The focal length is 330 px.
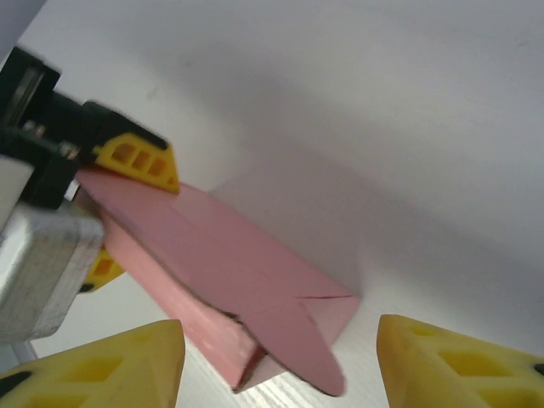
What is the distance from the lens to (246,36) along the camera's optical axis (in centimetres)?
31.3

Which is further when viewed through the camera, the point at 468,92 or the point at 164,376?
the point at 468,92

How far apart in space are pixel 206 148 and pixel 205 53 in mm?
107

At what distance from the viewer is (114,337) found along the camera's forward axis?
0.260 ft

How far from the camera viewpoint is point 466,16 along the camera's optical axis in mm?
232

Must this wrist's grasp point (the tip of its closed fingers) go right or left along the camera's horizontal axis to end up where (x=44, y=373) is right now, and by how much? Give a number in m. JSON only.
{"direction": "left", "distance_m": 0.046}

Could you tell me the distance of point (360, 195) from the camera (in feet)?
0.743

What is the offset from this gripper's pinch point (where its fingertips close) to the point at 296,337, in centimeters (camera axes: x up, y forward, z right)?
(-1.0, 1.9, 0.7)

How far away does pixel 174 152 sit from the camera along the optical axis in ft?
1.011

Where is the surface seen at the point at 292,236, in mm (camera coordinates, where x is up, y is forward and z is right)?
(-23, 238, 14)

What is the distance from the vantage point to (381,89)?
24.3 centimetres

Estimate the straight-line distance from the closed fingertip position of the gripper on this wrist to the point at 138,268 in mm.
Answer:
65

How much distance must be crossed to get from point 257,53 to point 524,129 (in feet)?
0.712

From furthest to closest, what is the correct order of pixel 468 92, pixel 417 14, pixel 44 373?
pixel 417 14 → pixel 468 92 → pixel 44 373

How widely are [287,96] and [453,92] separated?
122mm

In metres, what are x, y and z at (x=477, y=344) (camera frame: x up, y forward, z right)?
(-0.031, 0.072, 0.044)

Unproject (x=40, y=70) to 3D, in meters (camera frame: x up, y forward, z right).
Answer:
(0.052, 0.129, -0.091)

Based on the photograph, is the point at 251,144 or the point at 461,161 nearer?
the point at 461,161

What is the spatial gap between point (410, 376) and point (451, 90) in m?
0.208

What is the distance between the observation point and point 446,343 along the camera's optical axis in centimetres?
7.2

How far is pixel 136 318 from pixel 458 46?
320 mm

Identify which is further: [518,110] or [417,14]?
[417,14]

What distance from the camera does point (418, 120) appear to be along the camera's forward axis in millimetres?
225

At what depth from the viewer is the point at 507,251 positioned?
18.4 cm

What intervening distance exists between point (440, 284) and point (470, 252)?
0.98 inches

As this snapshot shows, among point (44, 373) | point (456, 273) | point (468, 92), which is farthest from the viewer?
point (468, 92)

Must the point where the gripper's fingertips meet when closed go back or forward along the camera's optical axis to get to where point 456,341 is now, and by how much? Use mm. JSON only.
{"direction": "back", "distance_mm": 20}
